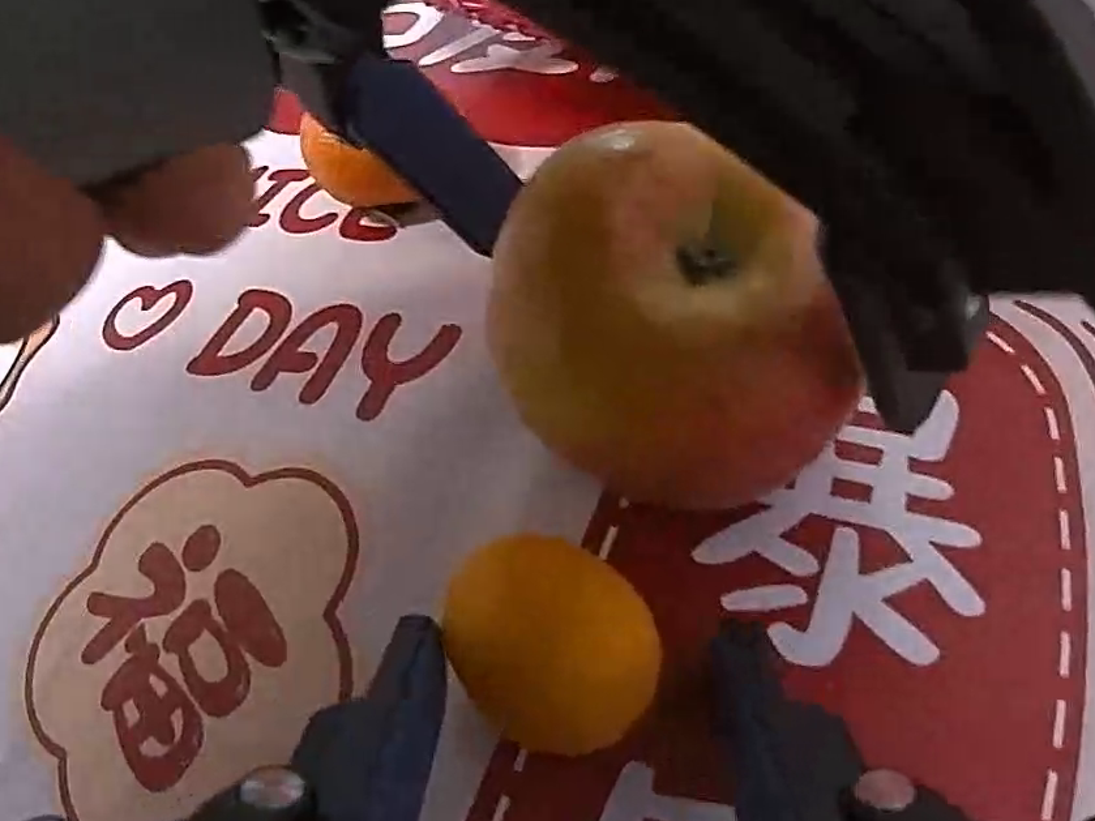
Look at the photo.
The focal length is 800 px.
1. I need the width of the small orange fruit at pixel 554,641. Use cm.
3.5 cm
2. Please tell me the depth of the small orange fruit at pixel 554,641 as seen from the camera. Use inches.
4.2 in
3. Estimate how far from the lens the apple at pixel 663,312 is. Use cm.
11.4 cm
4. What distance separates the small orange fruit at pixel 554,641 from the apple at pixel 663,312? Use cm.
4.9 cm
